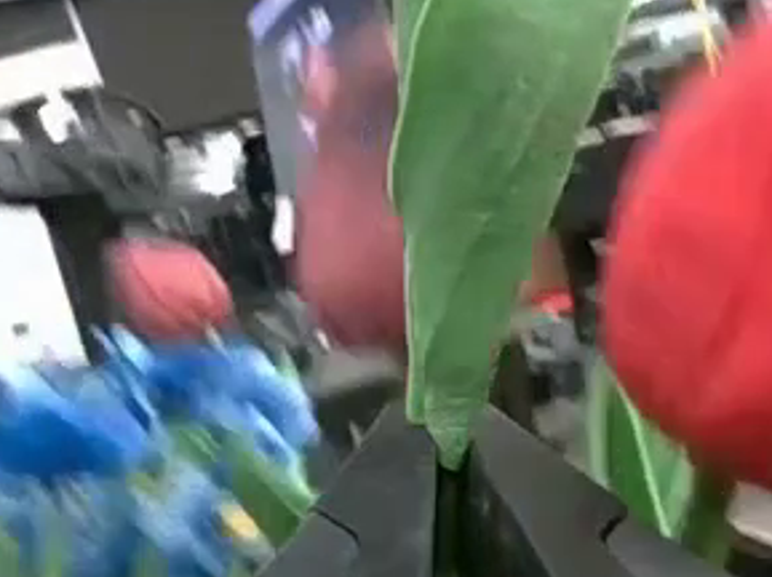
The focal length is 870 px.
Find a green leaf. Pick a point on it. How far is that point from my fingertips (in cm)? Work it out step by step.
Where the fingertips would meet: pixel (461, 441), depth ~ 10.9 cm
Green leaf: pixel (524, 12), depth ~ 8.4 cm
Forward = object depth - fingertip depth = 8.4 - 10.9 = -2.5 cm
Right of the fingertips ~ 0.4 cm
Down from the fingertips ~ -4.6 cm
Distance = sqrt(forward**2 + right**2 + down**2) = sqrt((-2.5)**2 + 0.4**2 + (-4.6)**2) = 5.3 cm
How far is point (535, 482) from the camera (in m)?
0.08
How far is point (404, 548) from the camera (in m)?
0.07
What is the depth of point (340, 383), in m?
0.96
